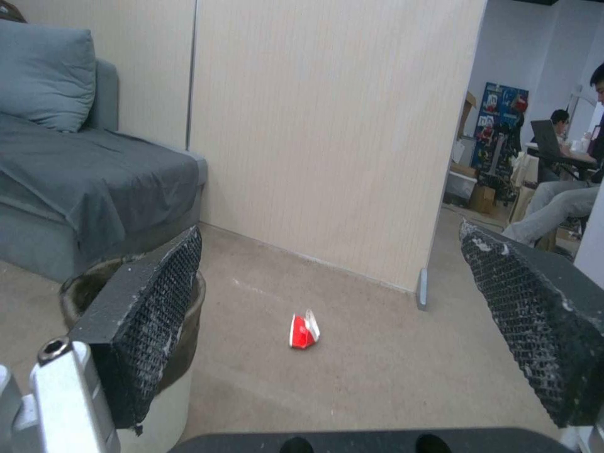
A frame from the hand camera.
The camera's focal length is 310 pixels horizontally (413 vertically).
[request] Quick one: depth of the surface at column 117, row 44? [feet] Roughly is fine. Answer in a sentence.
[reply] The z-distance from the camera to the surface at column 117, row 44 is 5 ft.
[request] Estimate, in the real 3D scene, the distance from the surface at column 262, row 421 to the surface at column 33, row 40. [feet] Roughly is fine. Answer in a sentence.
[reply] Between the surface at column 262, row 421 and the surface at column 33, row 40, the distance is 6 ft.
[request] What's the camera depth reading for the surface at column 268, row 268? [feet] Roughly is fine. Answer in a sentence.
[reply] In this image, the depth of the surface at column 268, row 268 is roughly 5 ft.
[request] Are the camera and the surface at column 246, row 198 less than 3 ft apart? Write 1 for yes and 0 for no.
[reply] 0
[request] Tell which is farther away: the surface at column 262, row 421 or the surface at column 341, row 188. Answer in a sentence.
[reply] When the surface at column 262, row 421 and the surface at column 341, row 188 are compared by camera distance, the farther is the surface at column 341, row 188.
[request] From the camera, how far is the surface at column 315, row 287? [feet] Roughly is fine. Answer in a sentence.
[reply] In camera coordinates, the surface at column 315, row 287 has a depth of 5 ft.
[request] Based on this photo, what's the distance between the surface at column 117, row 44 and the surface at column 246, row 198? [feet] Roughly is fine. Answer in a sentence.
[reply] The surface at column 117, row 44 and the surface at column 246, row 198 sit about 3 ft from each other.
